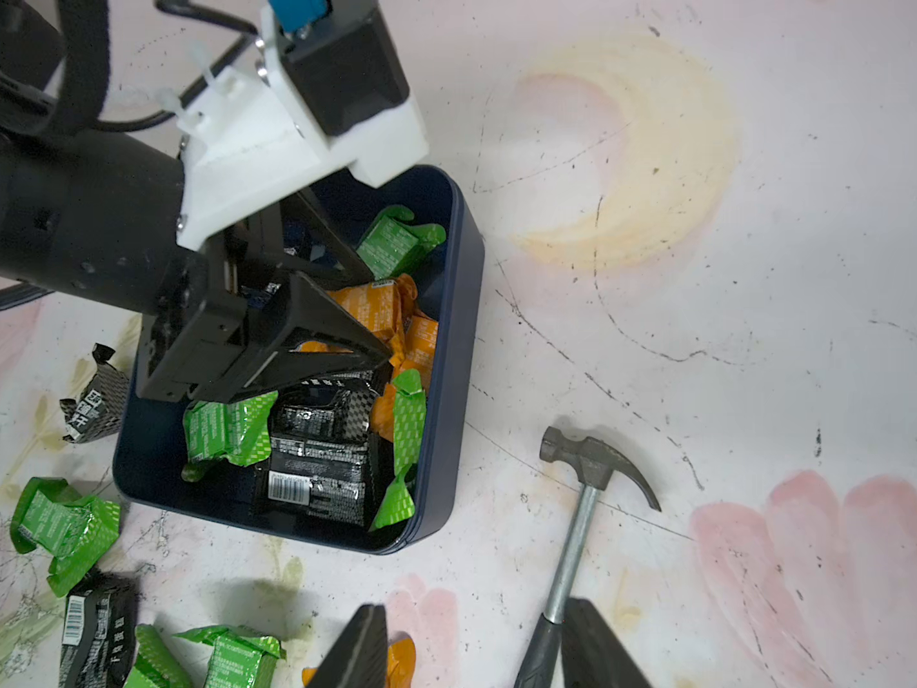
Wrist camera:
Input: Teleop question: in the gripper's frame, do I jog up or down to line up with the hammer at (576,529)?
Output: Move the gripper down.
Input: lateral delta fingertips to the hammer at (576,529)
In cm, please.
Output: About 5.4 cm right.
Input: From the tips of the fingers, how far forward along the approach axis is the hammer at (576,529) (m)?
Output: The hammer at (576,529): 0.106 m.
